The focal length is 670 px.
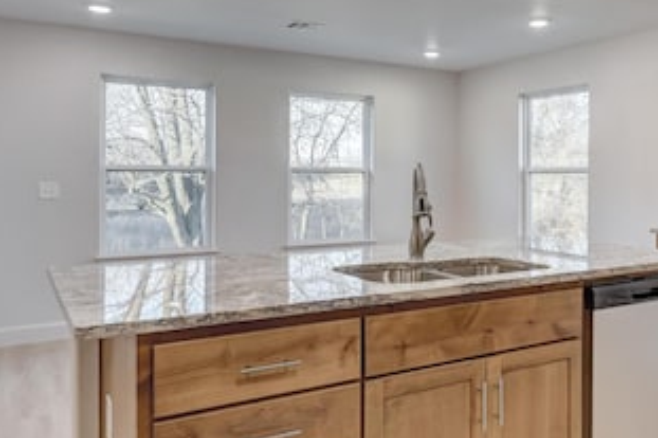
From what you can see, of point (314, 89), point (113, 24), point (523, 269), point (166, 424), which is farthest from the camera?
point (314, 89)

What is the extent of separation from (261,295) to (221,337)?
224 mm

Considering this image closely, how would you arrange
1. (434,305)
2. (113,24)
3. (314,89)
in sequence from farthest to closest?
(314,89)
(113,24)
(434,305)

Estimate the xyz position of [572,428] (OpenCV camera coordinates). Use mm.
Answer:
(869, 746, 2304)

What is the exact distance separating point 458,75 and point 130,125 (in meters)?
3.29

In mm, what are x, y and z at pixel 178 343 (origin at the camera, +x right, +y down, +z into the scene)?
(-344, 294, 1671)

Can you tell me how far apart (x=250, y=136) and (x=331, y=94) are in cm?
90

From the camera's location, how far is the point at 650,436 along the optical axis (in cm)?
248

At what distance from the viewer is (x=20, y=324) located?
5336 mm

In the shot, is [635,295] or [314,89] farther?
[314,89]

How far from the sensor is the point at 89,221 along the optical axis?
215 inches

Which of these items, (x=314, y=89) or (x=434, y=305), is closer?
(x=434, y=305)

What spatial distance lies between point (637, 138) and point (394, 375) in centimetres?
383

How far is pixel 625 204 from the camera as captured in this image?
5.06 m

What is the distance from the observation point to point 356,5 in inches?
172

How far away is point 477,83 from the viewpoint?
668 cm

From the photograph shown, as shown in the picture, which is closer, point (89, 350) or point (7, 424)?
point (89, 350)

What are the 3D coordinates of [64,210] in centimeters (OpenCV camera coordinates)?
(-194, -7, 539)

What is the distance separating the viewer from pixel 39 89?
527 cm

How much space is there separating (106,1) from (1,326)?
8.15ft

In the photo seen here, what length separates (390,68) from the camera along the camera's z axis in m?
6.56

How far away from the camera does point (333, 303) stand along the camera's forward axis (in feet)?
6.04

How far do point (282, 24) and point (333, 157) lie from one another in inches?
67.3
